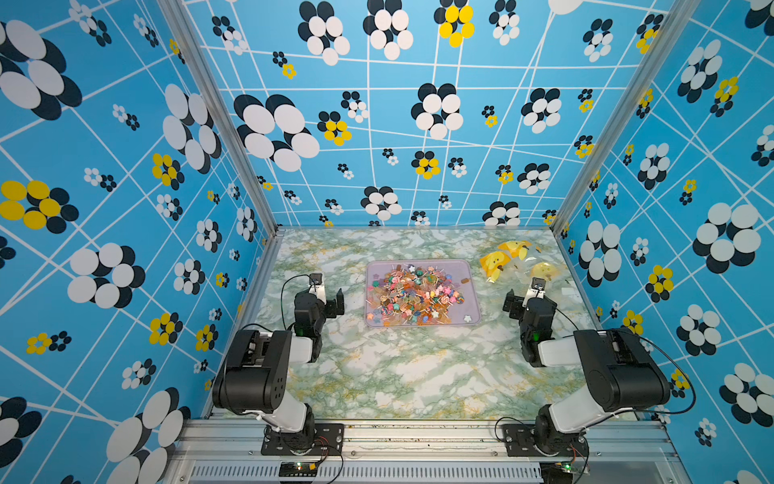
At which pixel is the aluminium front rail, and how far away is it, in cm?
(372, 453), 74.1 cm
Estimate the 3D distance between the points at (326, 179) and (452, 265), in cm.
56.5
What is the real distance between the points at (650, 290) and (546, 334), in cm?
33.9
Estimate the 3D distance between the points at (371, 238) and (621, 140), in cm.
89.2
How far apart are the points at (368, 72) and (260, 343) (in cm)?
74.9
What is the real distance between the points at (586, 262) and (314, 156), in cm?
104.5
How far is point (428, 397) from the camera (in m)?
0.825
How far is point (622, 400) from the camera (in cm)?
45.1
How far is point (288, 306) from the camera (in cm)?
100.1
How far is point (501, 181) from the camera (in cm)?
109.5
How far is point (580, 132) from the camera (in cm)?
94.9
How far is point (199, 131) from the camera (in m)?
0.819
